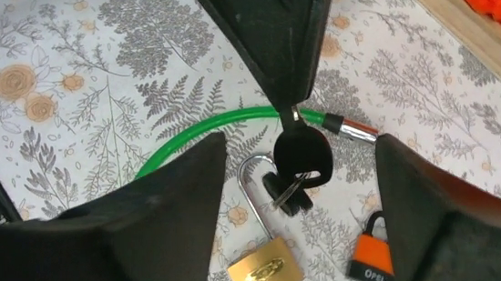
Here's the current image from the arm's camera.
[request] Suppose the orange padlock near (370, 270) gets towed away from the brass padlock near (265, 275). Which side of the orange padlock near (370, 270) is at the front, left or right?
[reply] right
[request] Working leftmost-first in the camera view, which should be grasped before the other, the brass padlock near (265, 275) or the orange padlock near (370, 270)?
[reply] the brass padlock
